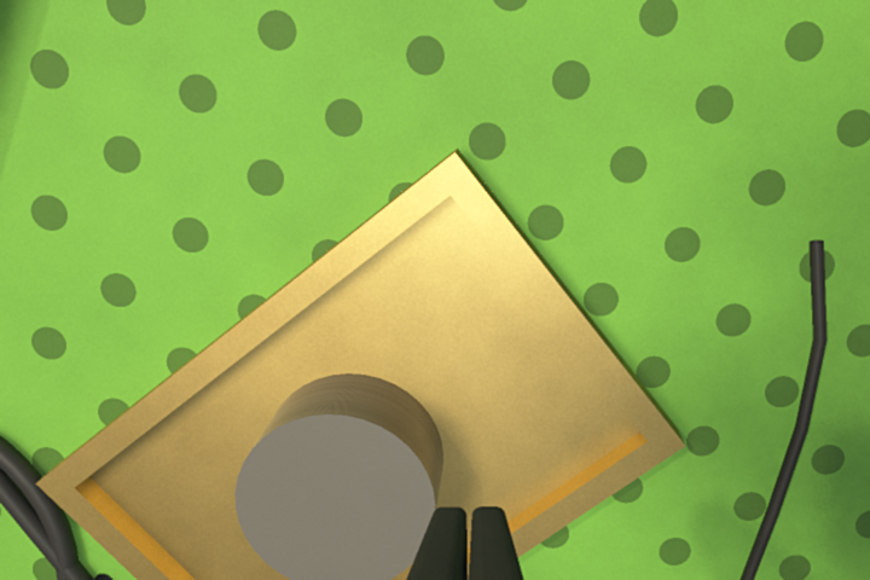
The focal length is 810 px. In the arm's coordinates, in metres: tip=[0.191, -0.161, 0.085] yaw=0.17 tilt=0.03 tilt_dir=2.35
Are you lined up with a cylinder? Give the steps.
Cylinder: at (342, 481)
Spot straight below the gripper: (493, 267)
Gap right in the image ≈ -0.039 m
Gap up in the image ≈ -0.051 m
Image right, in the arm's axes = (cos(yaw), sin(yaw)) = (cos(0.17), sin(0.17)) = (0.986, 0.169)
Image up, in the arm's axes = (-sin(yaw), cos(yaw)) = (-0.169, 0.986)
Move = gap right * image right + gap up * image up = -0.039 * (0.986, 0.169) + (-0.051) * (-0.169, 0.986) = (-0.030, -0.057) m
Goal = tip + move = (0.191, -0.161) + (-0.030, -0.057) = (0.161, -0.218) m
Distance to move = sqrt((-0.030)^2 + (-0.057)^2) = 0.064 m
Lined up (within 0.02 m)? 0.064 >= 0.02, so no
